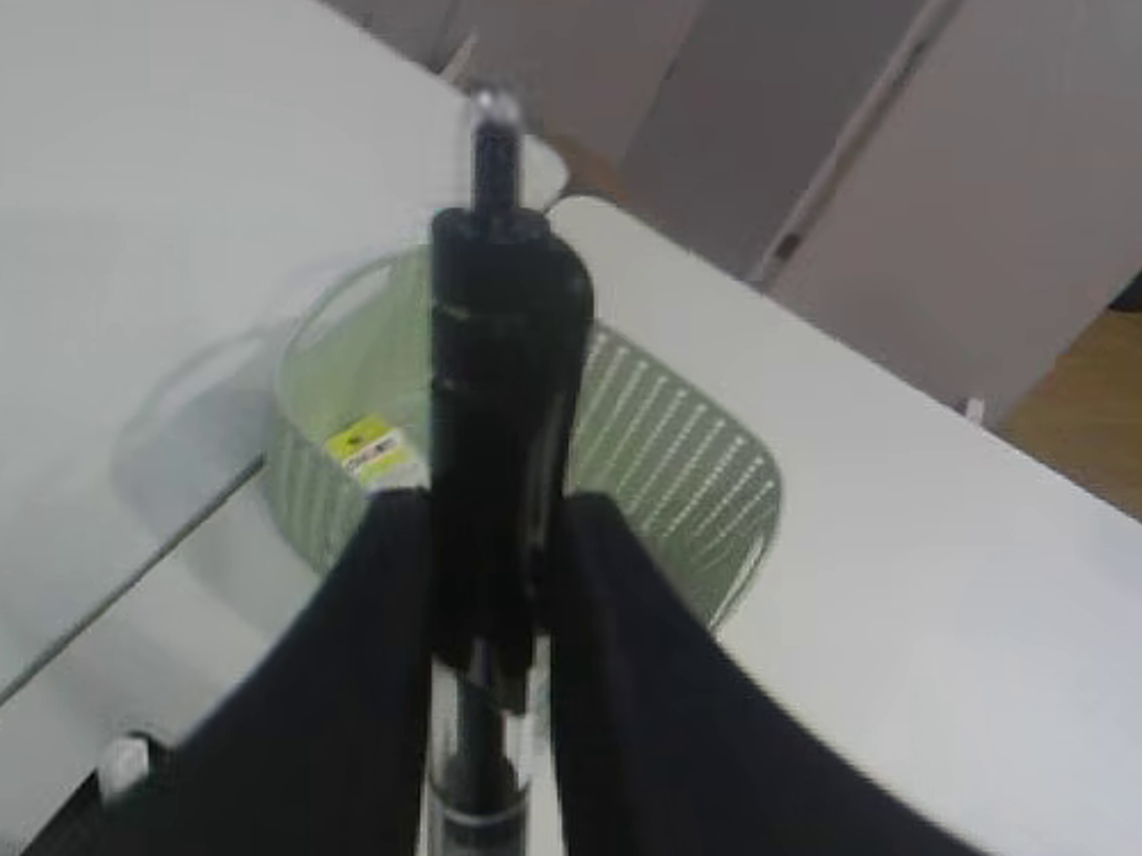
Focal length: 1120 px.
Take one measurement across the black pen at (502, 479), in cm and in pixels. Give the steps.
True size ≈ 1.4 cm
Edge pixels: (431, 479), (566, 479)
Size in the image = 566 - 431 = 135 px
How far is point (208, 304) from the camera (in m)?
0.606
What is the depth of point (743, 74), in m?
1.646
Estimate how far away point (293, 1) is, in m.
0.847
